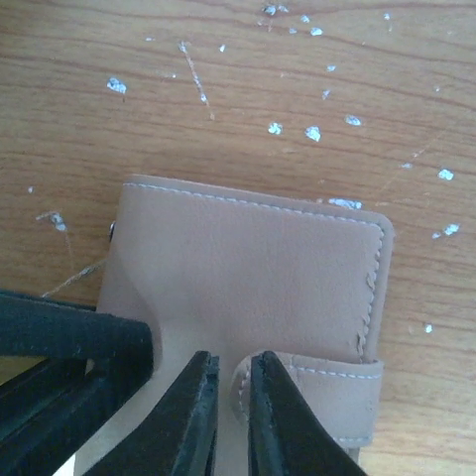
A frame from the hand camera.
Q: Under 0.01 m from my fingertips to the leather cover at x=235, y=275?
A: no
